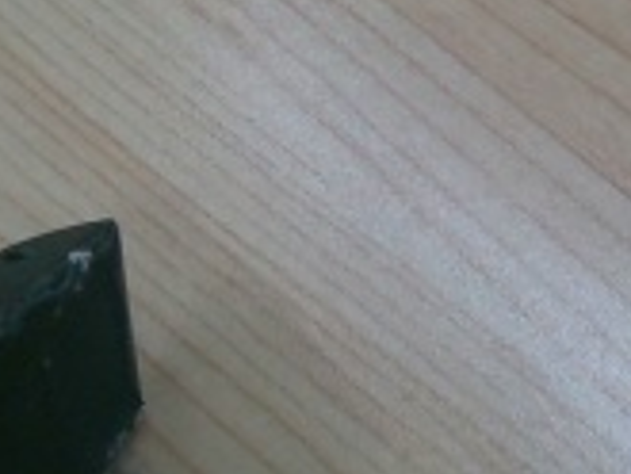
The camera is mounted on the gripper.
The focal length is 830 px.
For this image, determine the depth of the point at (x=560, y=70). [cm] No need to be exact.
about 11 cm

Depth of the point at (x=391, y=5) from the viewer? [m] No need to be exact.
about 0.12 m

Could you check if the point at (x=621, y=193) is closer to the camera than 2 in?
no

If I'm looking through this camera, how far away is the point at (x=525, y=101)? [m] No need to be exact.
about 0.11 m

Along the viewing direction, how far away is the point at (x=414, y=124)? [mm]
about 112 mm

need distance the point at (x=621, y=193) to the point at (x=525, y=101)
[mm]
about 19 mm

